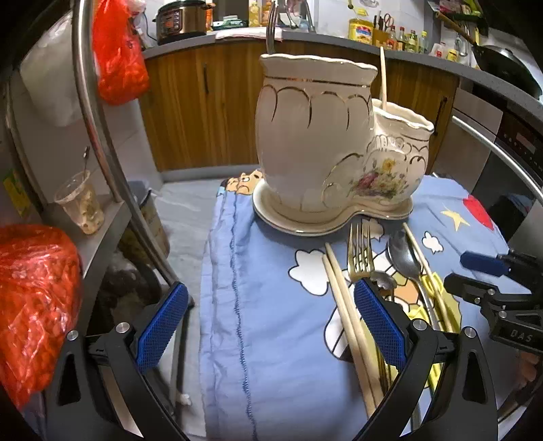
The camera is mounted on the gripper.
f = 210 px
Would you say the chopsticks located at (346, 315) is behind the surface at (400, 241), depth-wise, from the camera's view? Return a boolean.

false

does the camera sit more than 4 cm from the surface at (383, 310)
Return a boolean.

true

